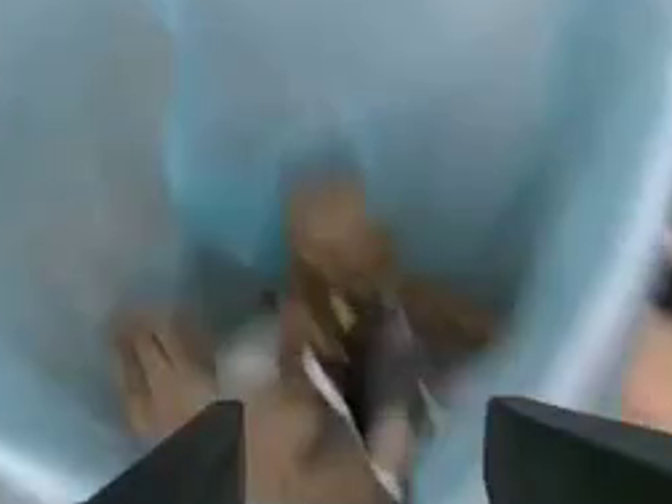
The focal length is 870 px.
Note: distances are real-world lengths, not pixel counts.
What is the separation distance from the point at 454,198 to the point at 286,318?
0.282 ft

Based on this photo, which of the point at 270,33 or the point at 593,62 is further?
the point at 270,33

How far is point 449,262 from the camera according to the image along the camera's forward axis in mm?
314

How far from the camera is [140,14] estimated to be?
0.304 metres

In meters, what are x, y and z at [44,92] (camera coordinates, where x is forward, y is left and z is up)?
(0.291, 0.100, 0.054)

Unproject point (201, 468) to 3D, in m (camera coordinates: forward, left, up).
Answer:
(0.084, 0.013, -0.021)

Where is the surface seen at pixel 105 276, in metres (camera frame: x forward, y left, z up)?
(0.342, 0.093, -0.010)

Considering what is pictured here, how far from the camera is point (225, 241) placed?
0.355 m

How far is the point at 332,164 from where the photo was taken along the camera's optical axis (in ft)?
1.013

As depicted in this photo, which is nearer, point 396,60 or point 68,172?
point 396,60

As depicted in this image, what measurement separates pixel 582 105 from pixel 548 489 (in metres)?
0.175

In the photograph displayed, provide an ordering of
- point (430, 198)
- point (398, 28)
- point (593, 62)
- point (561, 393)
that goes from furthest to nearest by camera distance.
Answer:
point (430, 198) → point (398, 28) → point (593, 62) → point (561, 393)

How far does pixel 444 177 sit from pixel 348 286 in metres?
0.056

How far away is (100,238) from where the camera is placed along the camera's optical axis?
0.334 metres

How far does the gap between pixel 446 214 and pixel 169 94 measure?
4.36 inches

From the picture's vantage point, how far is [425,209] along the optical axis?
30.3cm

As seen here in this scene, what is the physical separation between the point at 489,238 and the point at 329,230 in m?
0.055

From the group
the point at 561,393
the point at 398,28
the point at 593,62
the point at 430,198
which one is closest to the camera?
the point at 561,393

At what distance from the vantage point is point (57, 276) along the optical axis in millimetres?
322

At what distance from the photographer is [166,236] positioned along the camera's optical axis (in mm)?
355

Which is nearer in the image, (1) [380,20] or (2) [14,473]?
(2) [14,473]

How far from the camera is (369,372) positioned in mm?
318

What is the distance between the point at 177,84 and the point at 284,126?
0.143 ft
